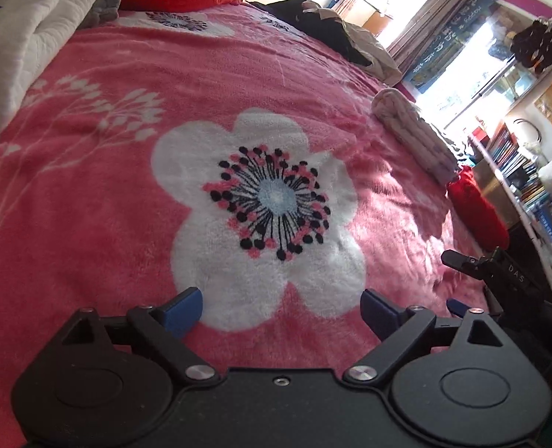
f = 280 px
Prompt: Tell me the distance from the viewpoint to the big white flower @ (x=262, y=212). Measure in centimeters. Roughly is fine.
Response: 22 cm

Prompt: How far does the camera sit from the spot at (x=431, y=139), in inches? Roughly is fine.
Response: 19 in

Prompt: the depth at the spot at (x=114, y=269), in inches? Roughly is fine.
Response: 5 in

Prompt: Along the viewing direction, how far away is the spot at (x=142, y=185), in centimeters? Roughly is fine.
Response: 17 cm

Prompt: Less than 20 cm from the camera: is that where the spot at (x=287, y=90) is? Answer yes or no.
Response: No

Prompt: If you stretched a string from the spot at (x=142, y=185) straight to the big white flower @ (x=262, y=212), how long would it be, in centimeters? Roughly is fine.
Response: 10 cm

